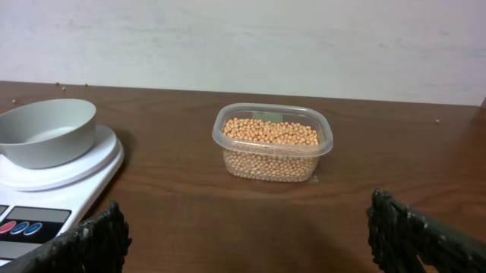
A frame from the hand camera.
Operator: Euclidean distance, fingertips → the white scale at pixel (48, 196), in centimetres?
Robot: 29.3 cm
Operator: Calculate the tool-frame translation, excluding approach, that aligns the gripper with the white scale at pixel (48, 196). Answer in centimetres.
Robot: left by 22.4 cm; down by 11.0 cm
